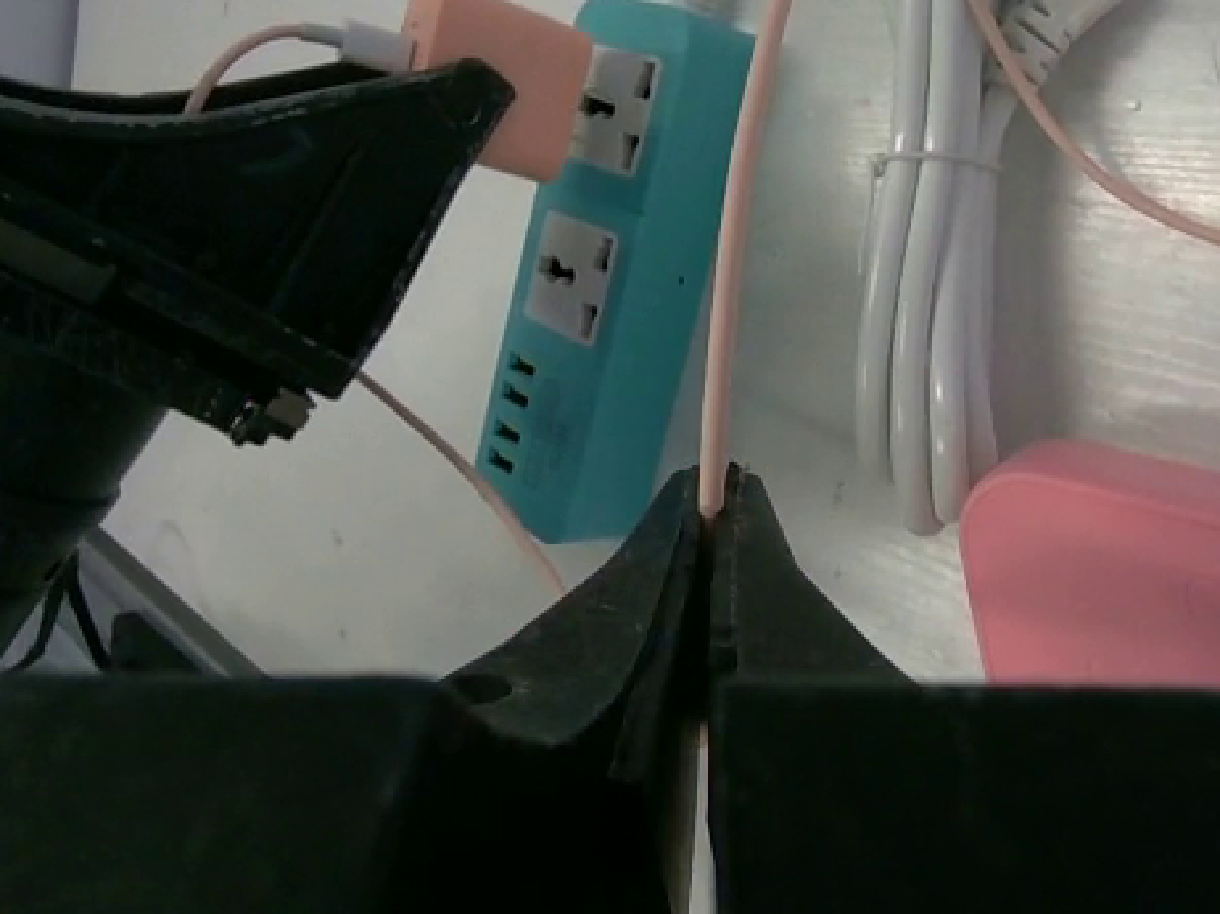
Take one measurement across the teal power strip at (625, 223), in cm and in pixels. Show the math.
True span ~ 15.5 cm
Edges: (550, 539), (676, 10)
Span in the image = sqrt((676 - 550)**2 + (539 - 10)**2) = 544 px
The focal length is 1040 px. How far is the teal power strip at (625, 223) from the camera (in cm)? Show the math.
Depth = focal length * true span / span in the image = 1040 * 15.5 / 544 = 29.6 cm
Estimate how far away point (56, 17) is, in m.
0.66
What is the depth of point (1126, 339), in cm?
22.9
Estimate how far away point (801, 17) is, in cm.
28.8
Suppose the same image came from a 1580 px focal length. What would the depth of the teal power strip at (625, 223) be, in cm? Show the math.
Depth = focal length * true span / span in the image = 1580 * 15.5 / 544 = 45.0 cm
